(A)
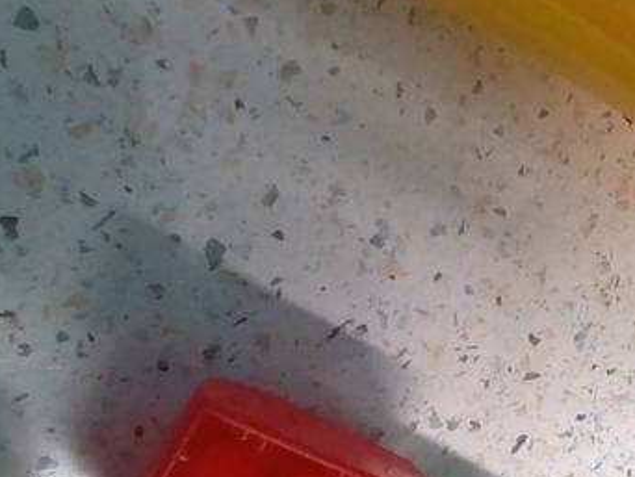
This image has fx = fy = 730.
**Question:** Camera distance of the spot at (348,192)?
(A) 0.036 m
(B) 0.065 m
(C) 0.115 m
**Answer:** (C) 0.115 m

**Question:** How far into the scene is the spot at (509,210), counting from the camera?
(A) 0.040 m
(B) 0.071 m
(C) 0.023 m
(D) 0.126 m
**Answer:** (D) 0.126 m

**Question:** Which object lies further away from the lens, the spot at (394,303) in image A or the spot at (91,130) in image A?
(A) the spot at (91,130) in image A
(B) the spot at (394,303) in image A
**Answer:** (B) the spot at (394,303) in image A

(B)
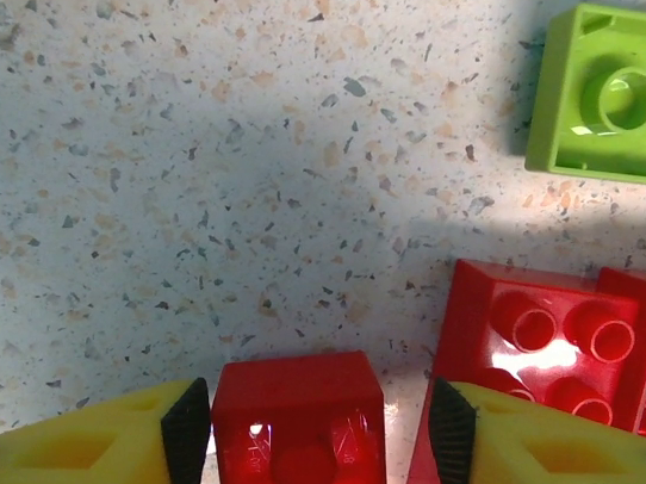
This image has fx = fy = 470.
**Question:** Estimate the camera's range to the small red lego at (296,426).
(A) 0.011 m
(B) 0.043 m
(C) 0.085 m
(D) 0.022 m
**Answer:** (C) 0.085 m

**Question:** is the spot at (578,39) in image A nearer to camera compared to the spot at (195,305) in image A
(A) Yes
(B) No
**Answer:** (A) Yes

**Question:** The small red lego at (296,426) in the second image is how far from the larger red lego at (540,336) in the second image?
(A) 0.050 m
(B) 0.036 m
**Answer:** (A) 0.050 m

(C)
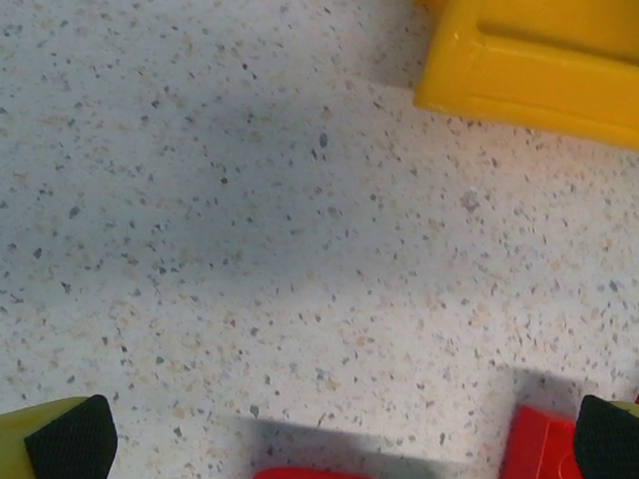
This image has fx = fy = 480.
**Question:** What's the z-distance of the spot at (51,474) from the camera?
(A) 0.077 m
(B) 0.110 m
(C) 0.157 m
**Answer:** (A) 0.077 m

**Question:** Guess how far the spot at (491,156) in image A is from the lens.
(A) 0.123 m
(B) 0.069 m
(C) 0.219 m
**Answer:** (A) 0.123 m

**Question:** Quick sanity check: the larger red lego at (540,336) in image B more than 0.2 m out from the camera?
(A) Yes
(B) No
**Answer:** (B) No

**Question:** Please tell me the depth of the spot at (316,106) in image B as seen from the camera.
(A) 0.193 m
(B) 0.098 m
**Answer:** (B) 0.098 m

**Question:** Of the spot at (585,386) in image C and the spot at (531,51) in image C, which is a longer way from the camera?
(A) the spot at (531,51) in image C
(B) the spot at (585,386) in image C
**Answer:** (B) the spot at (585,386) in image C

